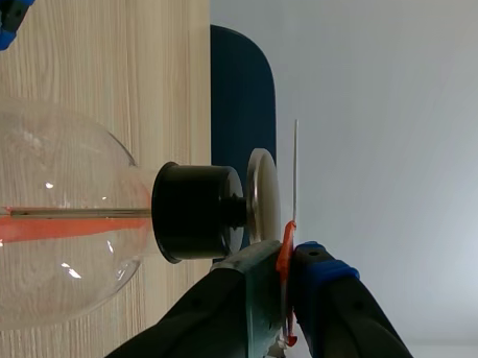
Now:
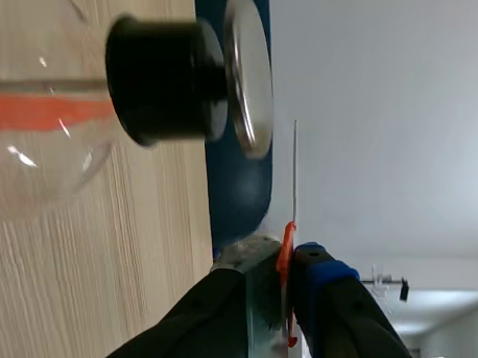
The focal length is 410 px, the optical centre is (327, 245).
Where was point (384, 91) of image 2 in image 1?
[380, 185]
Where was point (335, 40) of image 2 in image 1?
[334, 141]
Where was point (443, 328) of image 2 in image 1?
out of view
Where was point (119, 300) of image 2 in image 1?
out of view
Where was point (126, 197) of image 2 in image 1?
[139, 292]
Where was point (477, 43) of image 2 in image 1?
[463, 144]
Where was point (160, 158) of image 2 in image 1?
hidden
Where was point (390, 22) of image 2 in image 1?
[384, 126]
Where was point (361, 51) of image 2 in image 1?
[358, 151]
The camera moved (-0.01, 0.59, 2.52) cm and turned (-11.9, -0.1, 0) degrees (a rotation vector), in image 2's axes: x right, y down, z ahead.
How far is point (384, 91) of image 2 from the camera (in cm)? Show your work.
Same point in image 1: (380, 185)
Lens distortion: small
With the camera's turn undone = (380, 185) rotated by (11.9, 0.1, 0) degrees = (384, 94)
Disparity in y = 94 - 91 = 3 px, too small to triangulate
Depth by eye ≈ 132.7 cm
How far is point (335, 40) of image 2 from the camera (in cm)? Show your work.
Same point in image 1: (334, 141)
Lens distortion: small
With the camera's turn undone = (334, 141) rotated by (11.9, 0.1, 0) degrees = (335, 44)
Disparity in y = 44 - 40 = 4 px, too small to triangulate
Depth by eye ≈ 115.6 cm
